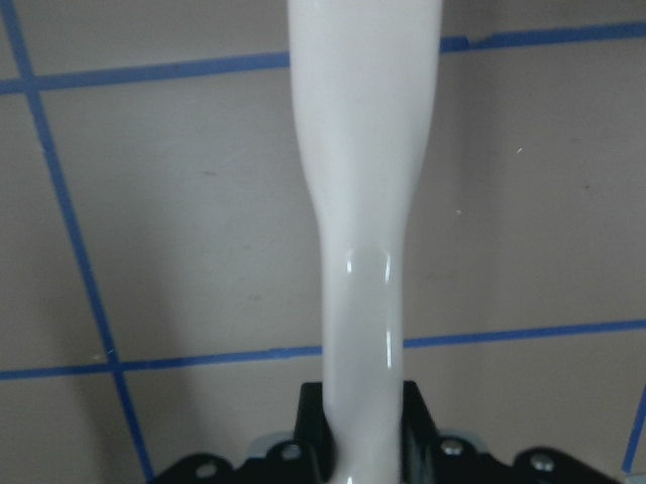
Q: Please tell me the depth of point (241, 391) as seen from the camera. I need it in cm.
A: 42.1
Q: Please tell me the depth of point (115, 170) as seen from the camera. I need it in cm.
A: 33.5
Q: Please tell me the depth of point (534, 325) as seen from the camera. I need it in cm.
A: 39.9
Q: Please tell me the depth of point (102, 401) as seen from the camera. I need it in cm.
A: 42.3
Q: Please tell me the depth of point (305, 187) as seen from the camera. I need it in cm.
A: 34.4
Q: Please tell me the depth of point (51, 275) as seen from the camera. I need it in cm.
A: 36.9
